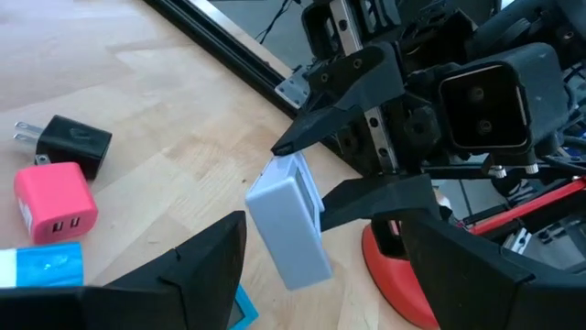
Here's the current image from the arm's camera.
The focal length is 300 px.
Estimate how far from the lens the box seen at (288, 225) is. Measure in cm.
9.2 centimetres
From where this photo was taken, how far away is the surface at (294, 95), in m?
0.482 metres
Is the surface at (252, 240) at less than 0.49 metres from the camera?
yes
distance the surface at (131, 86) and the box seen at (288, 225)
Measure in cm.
30.8 centimetres
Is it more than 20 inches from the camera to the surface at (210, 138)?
no
